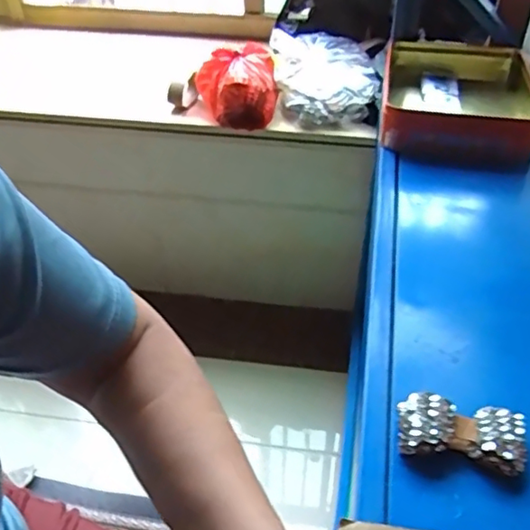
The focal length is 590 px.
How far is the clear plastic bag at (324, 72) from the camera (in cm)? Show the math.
Edge pixels: (274, 77), (380, 77)
Real size ≈ 22.2 cm
Size in the image = 380 − 274 = 106 px
Depth = focal length × real size ÷ size in the image = 590 × 22.2 ÷ 106 = 123.6 cm
